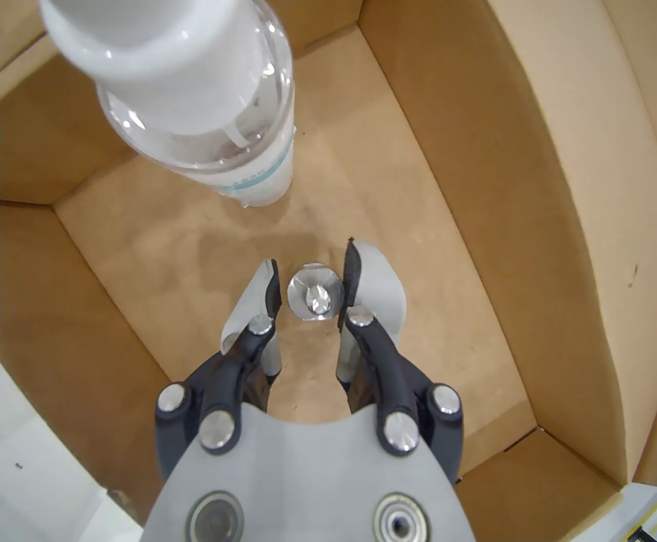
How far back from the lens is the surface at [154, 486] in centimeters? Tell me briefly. Estimated at 10.6 cm.
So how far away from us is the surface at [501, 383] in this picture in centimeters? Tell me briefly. Depth: 16.7 cm.
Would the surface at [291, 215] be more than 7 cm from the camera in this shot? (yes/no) yes
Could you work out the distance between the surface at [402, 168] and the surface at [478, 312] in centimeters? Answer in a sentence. It comes to 10.7 cm.
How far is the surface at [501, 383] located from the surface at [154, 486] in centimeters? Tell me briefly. Around 21.8 cm, point to point.
